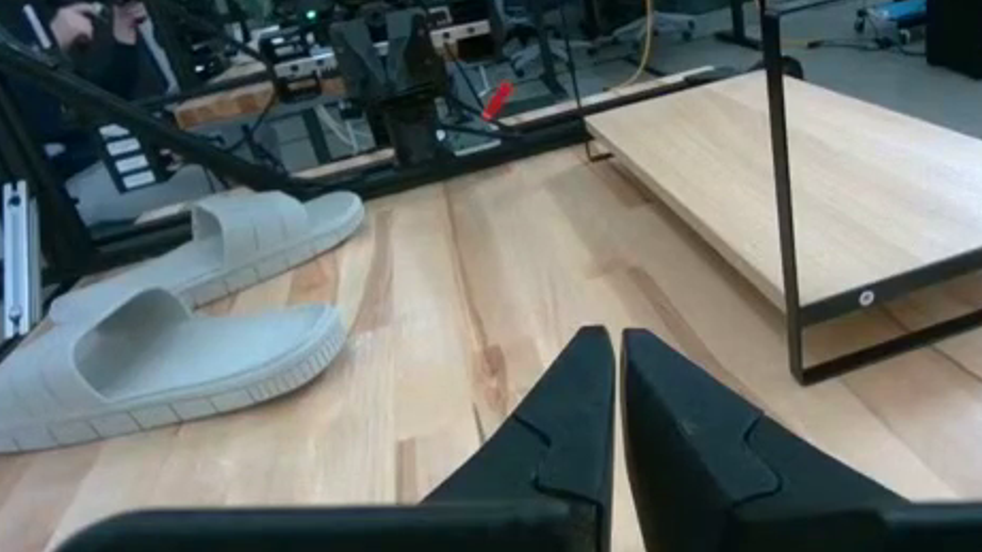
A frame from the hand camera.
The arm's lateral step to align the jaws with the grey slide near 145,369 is 28 cm left.
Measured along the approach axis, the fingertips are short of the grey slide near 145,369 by 28 cm.
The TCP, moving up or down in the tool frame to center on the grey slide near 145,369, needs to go 18 cm down.
